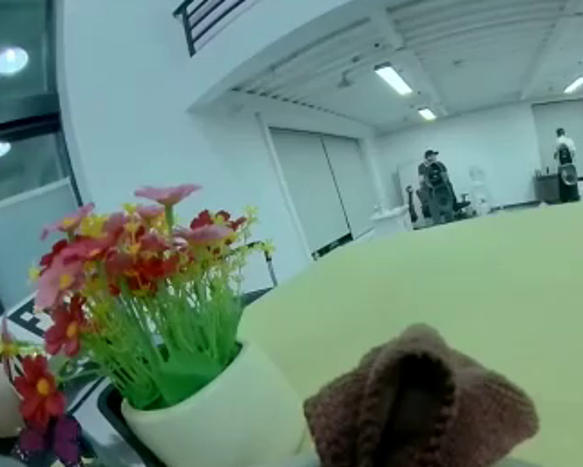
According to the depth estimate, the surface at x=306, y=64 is 10.6 feet from the camera.
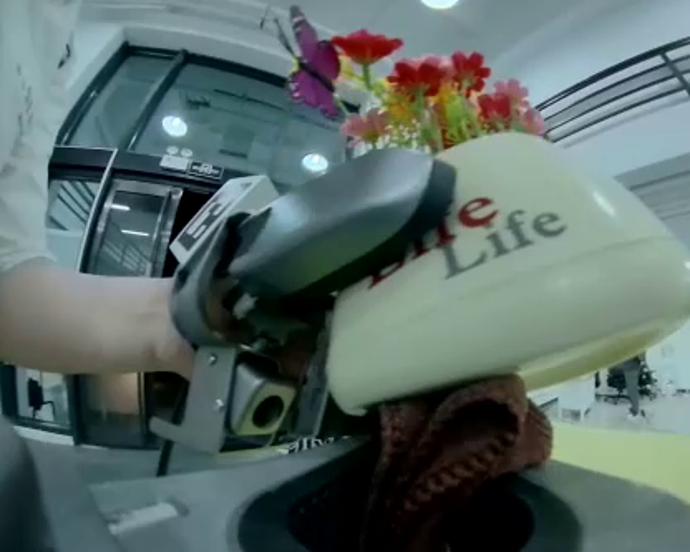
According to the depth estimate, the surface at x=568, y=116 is 5.7 feet from the camera.
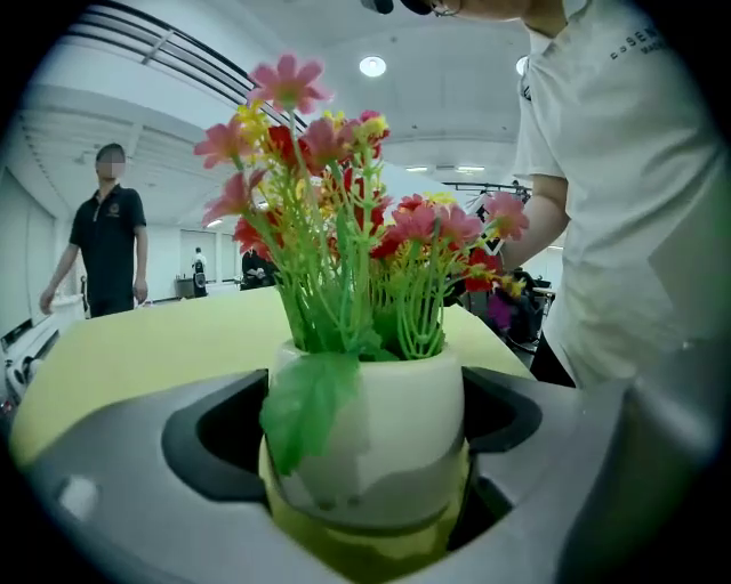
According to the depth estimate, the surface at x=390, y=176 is 12.6 feet from the camera.
